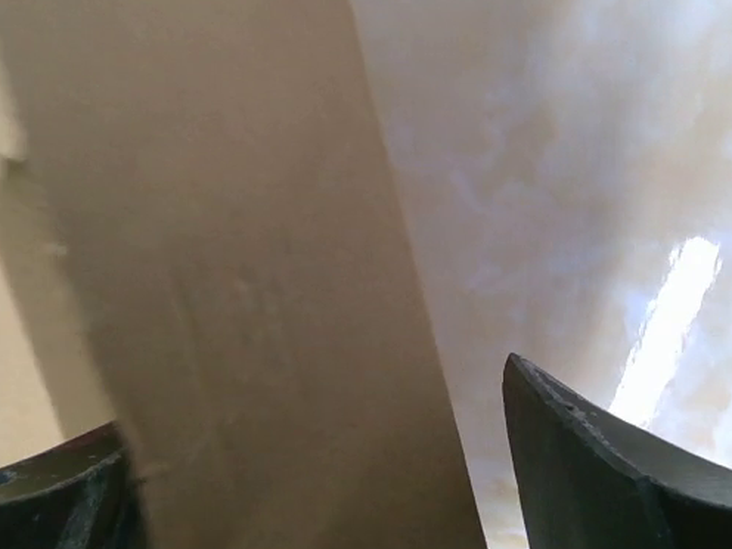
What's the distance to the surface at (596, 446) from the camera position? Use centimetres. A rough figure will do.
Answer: 9
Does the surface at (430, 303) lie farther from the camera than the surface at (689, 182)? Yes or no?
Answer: yes
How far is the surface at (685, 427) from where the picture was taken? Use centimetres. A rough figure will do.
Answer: 20
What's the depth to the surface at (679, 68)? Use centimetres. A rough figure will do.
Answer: 18
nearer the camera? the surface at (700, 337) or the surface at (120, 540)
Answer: surface at (120, 540)
